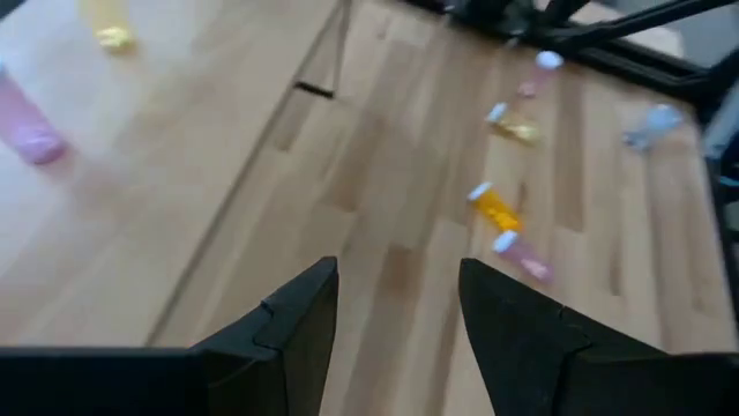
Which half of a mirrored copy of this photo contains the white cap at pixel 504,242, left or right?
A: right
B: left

B

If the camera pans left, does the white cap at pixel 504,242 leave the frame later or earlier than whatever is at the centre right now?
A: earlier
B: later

A

